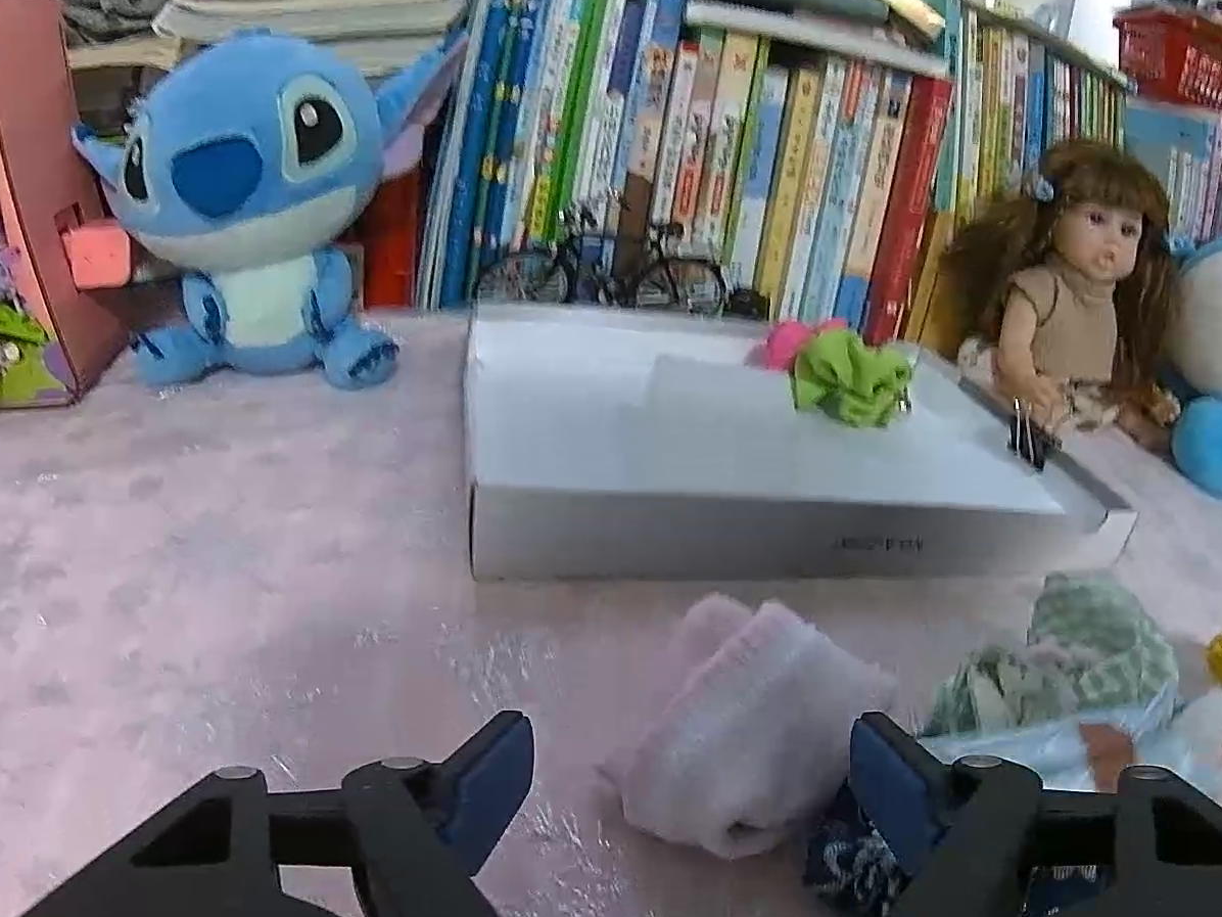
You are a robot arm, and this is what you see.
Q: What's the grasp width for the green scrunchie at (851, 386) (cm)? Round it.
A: 6 cm
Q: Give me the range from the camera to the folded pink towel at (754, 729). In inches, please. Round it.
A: 7 in
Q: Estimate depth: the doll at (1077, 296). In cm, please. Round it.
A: 49 cm
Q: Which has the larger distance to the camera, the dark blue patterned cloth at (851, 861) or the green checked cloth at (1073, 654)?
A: the green checked cloth
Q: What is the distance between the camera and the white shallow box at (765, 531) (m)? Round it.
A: 0.27 m
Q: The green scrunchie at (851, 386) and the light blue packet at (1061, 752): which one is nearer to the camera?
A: the light blue packet
